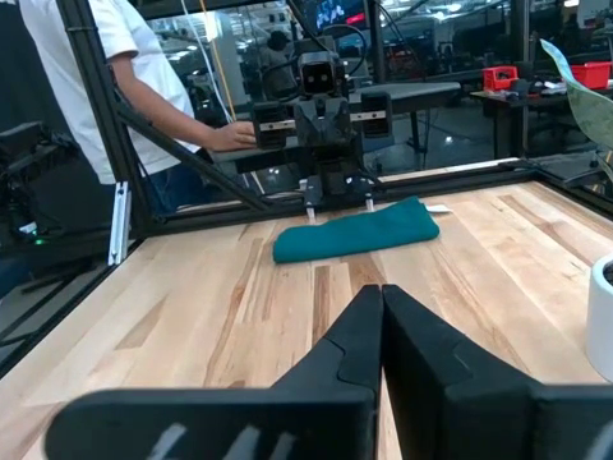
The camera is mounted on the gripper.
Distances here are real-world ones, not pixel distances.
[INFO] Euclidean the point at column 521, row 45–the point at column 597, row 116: 371 cm.
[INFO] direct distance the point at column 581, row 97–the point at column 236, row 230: 57 cm.
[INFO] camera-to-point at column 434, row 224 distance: 59 cm.
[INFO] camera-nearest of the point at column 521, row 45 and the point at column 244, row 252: The point at column 244, row 252.
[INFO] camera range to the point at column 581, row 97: 23 cm.
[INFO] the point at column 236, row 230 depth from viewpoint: 73 cm.
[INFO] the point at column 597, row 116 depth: 23 cm.
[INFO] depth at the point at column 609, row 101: 22 cm.
